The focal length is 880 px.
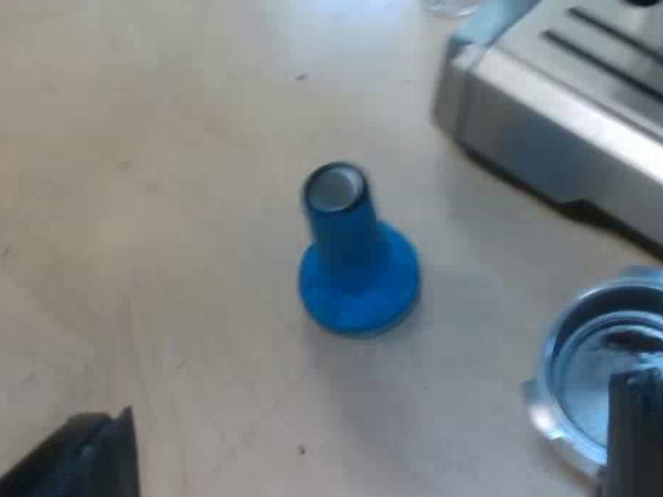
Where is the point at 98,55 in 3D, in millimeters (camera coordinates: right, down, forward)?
(-123, -103, 475)

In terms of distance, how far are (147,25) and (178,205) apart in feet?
0.411

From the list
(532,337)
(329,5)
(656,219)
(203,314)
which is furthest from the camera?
(329,5)

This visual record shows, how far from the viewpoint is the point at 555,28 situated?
0.353 meters

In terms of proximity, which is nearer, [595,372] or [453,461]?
[595,372]

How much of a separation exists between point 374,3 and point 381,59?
0.132 ft

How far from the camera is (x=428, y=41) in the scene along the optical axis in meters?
0.440

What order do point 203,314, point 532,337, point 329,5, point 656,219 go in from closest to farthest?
point 656,219 < point 532,337 < point 203,314 < point 329,5

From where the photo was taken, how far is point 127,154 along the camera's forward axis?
434mm

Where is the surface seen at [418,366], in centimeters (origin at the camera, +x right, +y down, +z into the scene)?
(3.5, 4.7, 34.7)

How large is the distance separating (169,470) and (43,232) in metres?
0.139

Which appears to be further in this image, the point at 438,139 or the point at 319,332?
the point at 438,139

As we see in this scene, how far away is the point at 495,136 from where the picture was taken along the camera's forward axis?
362mm

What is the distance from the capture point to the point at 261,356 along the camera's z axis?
36.2 cm

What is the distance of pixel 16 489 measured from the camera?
8.6 centimetres

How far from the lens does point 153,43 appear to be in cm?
47.3

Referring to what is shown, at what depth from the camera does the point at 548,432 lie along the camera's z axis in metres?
0.264

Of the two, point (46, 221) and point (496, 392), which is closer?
point (496, 392)

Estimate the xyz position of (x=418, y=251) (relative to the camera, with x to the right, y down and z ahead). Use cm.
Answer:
(3.7, 0.1, 37.5)

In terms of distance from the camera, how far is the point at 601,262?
357mm

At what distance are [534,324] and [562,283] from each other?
0.074ft

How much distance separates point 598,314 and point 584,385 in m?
0.023

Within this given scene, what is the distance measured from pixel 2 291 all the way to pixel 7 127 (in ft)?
0.327
